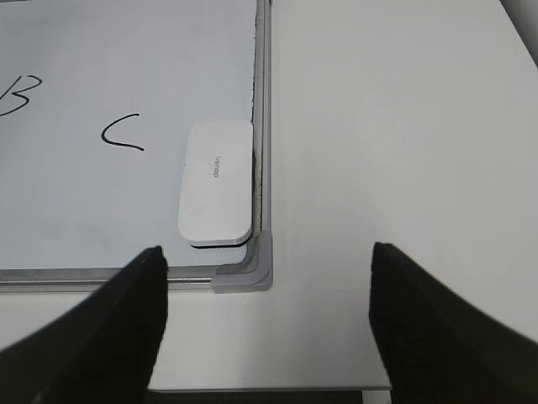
Question: Is the tool tip closer to the blackboard at (84, 210) or the eraser at (217, 183)? Return JSON.
Answer: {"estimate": "eraser"}

